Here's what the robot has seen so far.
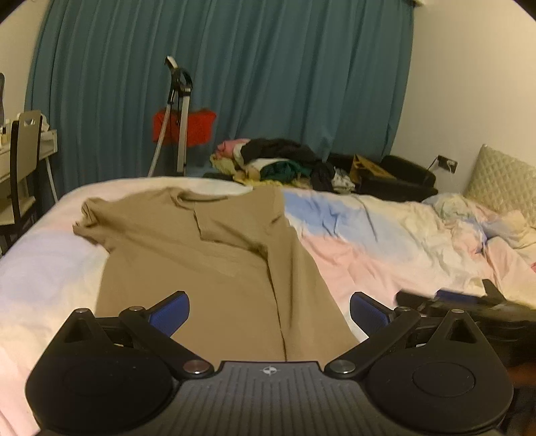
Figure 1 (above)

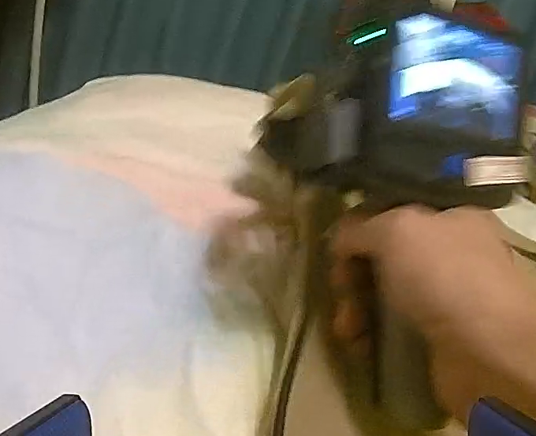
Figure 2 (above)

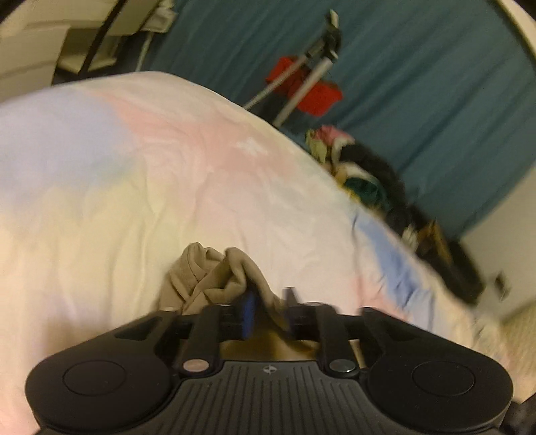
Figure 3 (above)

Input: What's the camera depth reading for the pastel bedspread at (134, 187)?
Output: 0.26 m
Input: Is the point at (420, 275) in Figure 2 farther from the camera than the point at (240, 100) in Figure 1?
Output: No
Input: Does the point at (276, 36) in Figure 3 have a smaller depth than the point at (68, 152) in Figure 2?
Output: No
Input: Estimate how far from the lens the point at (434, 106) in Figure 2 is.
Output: 0.25 m
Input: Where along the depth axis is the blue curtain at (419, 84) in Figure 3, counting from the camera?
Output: 1.22 m
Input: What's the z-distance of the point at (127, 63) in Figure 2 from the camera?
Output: 1.82 m
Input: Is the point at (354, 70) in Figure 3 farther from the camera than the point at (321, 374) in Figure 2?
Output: Yes
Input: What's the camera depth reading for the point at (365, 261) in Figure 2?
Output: 0.28 m
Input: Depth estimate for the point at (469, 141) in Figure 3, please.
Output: 1.32 m
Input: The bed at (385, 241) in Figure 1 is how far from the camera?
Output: 0.64 m
